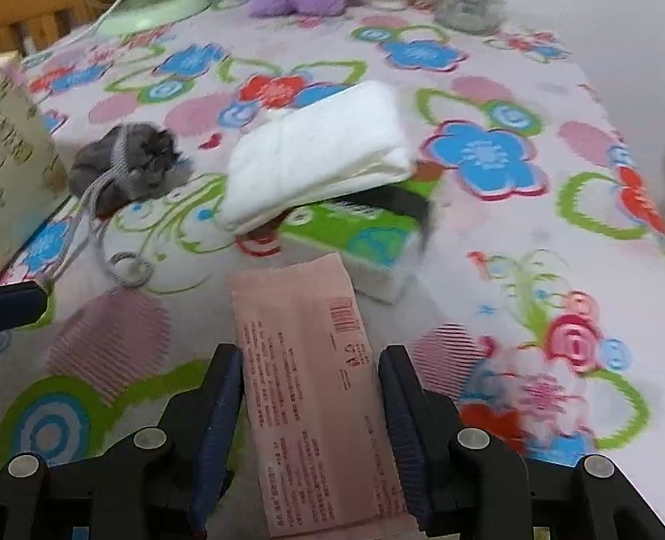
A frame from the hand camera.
If you measured from the camera, how much farther would the point at (493, 280) be than the point at (103, 474)?
=> 124 millimeters.
If you measured from the camera, how much farther would the point at (38, 275) be than the point at (413, 477)?
=> 109 millimeters.
If you measured from the camera, how much farther would the point at (361, 333) be than the point at (449, 483)?
=> 54 millimeters.
Please determine how far apart the point at (38, 275) and the point at (413, 477) are.
=> 206 millimeters.
Can you tell how far the point at (356, 262) is from the camera?
=> 164 millimeters.
